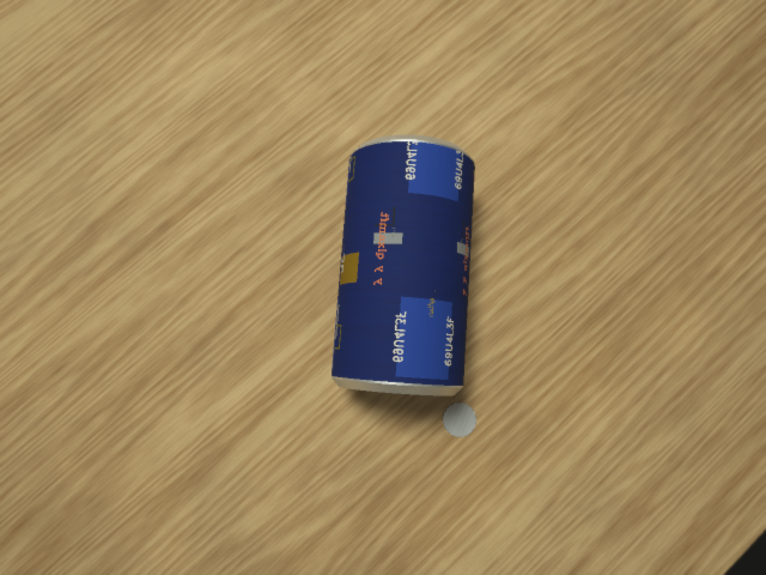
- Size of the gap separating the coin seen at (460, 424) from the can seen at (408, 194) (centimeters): 1.7
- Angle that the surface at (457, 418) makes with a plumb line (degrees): 90
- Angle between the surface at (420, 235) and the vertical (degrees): 82
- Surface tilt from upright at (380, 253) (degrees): 65
